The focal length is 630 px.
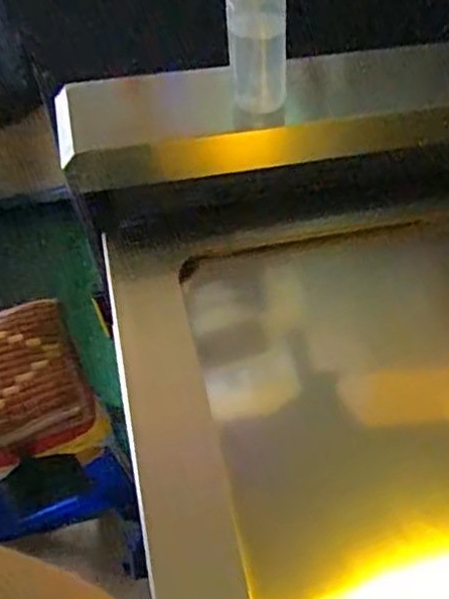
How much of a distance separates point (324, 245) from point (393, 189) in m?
0.14

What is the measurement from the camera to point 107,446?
4.531 ft

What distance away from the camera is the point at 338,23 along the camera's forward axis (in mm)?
971

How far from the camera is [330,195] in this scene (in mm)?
970

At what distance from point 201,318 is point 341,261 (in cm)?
24.3

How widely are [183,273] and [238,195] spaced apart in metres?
0.14

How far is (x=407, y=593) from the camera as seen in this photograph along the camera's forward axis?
29.82 inches

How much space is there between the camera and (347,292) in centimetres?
104.0

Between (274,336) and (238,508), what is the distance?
29.6cm

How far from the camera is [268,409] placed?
3.272ft

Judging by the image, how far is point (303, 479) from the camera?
1.00 meters

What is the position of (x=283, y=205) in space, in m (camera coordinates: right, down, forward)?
(0.094, -0.135, 0.963)

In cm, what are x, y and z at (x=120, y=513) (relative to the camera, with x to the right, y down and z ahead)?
(-24.0, 51.5, 147.8)

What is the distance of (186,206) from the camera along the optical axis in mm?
944

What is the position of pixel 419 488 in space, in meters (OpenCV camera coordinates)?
(0.319, 0.311, 0.962)

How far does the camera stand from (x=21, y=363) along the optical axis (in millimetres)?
1272

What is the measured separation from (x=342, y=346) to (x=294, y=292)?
0.480 feet
